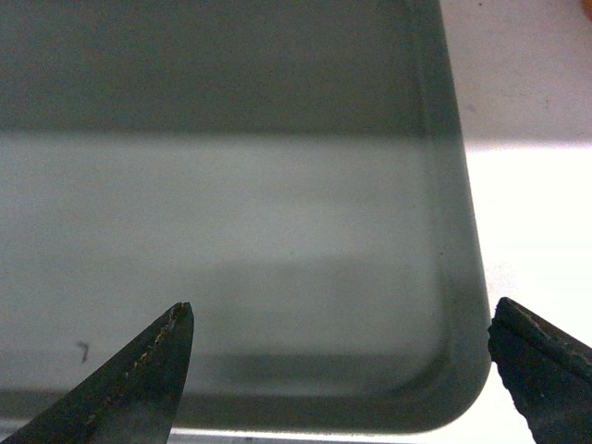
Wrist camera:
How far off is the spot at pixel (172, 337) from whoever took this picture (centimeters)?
Approximately 9 centimeters.
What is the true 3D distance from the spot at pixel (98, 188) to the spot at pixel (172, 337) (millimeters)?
Approximately 112 millimeters.
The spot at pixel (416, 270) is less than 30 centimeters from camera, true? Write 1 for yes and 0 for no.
1
